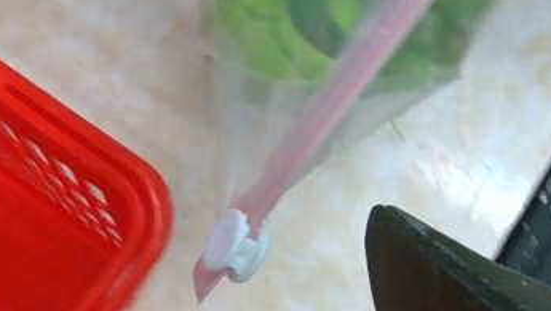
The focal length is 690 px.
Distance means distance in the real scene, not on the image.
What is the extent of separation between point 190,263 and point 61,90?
0.153m

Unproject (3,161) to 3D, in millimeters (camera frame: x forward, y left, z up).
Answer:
(443, 183, -5)

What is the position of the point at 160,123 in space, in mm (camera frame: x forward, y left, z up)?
(469, 80, 22)

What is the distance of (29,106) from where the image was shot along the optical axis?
0.219m

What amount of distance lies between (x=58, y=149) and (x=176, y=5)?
287 millimetres

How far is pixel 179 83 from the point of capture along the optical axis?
1.564 feet

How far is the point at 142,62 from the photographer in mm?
479

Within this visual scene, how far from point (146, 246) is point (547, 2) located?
15.16 inches

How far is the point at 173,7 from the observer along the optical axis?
49.0 centimetres

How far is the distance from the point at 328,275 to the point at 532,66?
0.639 feet

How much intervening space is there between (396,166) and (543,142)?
94 mm

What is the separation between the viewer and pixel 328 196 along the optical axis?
1.516ft

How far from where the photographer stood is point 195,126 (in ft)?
1.540

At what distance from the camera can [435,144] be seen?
472 mm

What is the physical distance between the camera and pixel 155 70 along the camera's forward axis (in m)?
0.478

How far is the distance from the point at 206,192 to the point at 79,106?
109 mm

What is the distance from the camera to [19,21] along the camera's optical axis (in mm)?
484

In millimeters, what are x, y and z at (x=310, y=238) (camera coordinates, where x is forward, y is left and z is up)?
(455, -20, -53)
